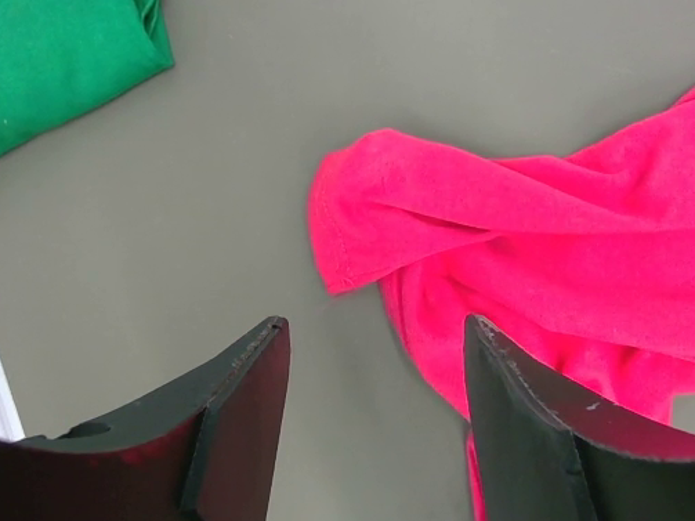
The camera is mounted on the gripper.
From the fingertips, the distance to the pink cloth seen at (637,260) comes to 6.7 in.
